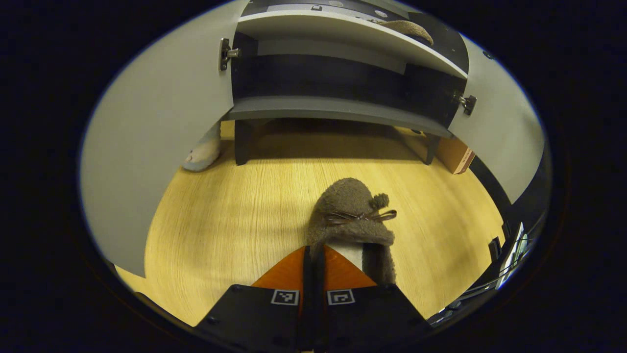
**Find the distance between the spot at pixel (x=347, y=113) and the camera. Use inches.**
The spot at pixel (x=347, y=113) sits about 8.8 in away.

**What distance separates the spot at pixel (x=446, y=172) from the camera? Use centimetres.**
Depth: 34.4 cm.

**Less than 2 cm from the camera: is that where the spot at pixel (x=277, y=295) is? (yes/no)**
no

